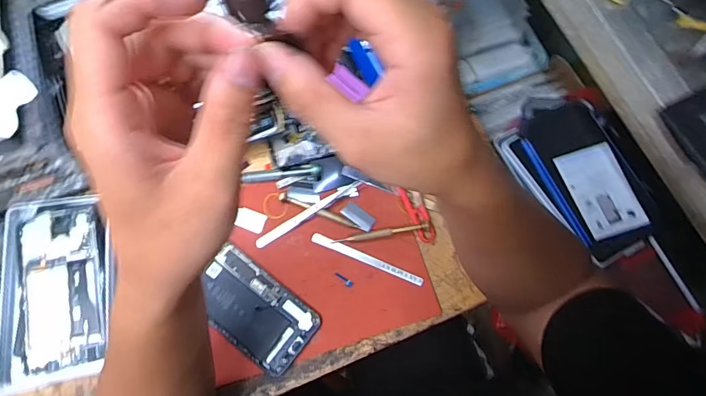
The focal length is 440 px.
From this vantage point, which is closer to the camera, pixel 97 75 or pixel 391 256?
pixel 97 75

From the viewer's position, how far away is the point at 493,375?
2.034 feet

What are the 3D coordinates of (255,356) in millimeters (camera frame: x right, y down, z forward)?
(-99, 161, 441)

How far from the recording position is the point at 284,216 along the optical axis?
488mm

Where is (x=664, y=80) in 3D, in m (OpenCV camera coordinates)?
(0.213, -0.081, 0.297)

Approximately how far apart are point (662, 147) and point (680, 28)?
0.284 feet

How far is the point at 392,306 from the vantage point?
46.3 cm

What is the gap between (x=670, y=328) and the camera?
0.313m

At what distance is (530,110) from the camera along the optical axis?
565 mm

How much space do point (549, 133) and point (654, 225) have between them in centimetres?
15.3

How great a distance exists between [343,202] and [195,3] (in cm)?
33.7

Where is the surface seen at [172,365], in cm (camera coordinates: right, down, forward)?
(-11.6, 10.8, 28.0)

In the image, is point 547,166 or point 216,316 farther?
point 547,166

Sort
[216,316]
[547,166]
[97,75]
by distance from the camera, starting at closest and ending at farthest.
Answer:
[97,75]
[216,316]
[547,166]

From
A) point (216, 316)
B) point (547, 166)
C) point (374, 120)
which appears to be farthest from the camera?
point (547, 166)

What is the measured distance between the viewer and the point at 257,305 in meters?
0.456

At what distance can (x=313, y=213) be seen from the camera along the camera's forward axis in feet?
1.597

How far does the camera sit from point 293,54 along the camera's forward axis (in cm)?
19.4

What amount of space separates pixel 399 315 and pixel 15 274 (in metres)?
0.387

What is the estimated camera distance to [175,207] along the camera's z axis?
0.190m

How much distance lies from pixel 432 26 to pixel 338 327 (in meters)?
0.349

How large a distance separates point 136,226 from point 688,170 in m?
0.337

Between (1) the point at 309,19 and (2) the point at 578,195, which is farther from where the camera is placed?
(2) the point at 578,195
